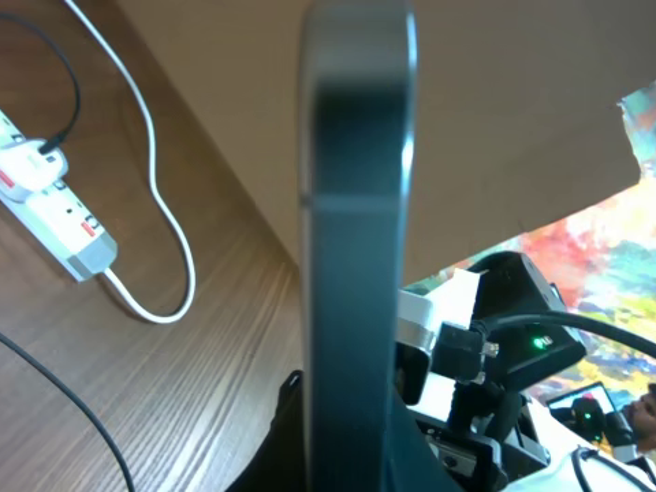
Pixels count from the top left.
Input: If I'm looking through this camera, how far away is the spot at (442, 97), in centimeters? Format: JSON
Output: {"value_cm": 74.0}
Input: how far away is the spot at (612, 219) from the camera in this shot
Answer in centimeters. Format: JSON
Output: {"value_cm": 210.6}
Input: As seen in the photo, which lies farther from the camera: the spot at (558, 89) or the spot at (369, 217)? Format: JSON
Output: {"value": "spot at (558, 89)"}
